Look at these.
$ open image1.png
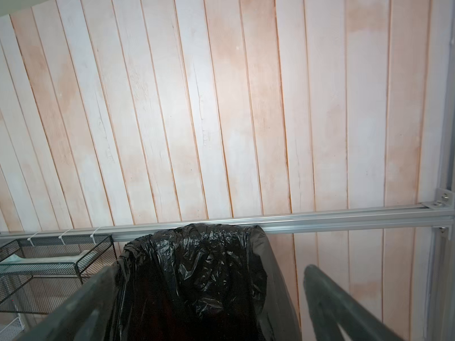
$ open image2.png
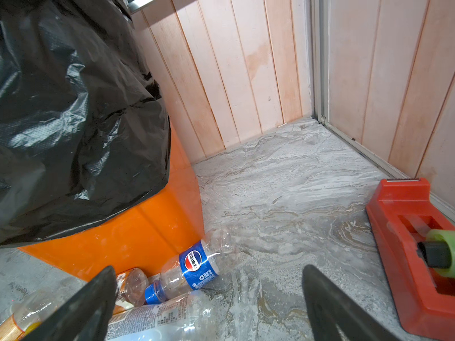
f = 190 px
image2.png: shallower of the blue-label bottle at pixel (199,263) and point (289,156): The blue-label bottle at pixel (199,263)
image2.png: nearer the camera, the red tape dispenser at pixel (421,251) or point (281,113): The red tape dispenser at pixel (421,251)
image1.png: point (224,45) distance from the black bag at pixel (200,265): 449mm
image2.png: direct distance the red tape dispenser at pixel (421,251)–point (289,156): 275mm
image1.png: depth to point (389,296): 494mm
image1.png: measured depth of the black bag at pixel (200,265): 409mm
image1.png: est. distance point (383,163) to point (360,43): 224mm
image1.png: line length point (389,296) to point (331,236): 188mm
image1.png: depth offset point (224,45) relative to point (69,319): 347mm
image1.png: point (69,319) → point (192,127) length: 421mm
